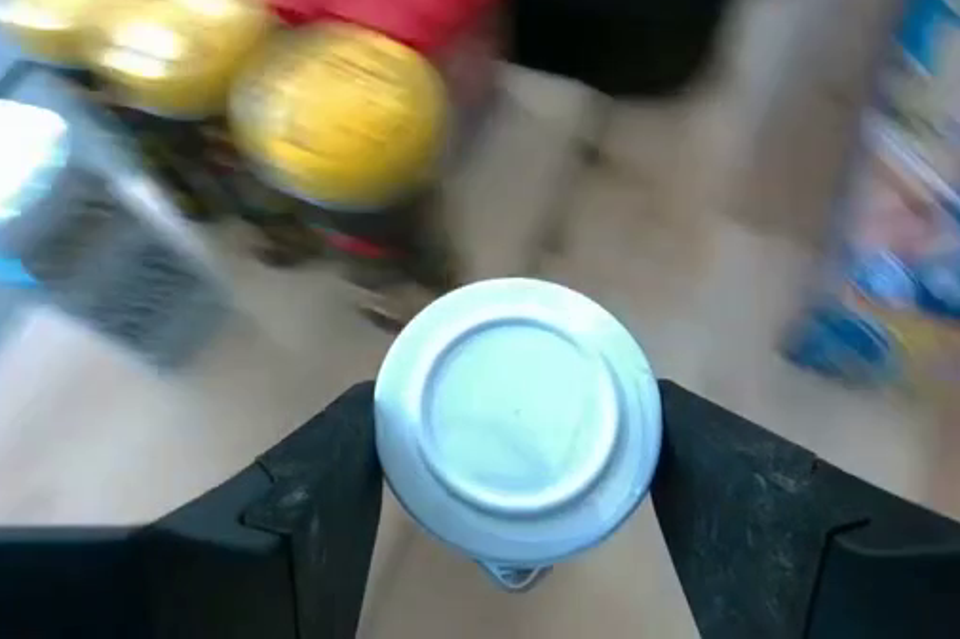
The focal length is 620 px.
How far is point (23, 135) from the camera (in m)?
0.17
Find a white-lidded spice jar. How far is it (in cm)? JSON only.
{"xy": [518, 421], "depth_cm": 9.6}
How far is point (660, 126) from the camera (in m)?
0.33
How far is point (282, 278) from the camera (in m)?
0.27
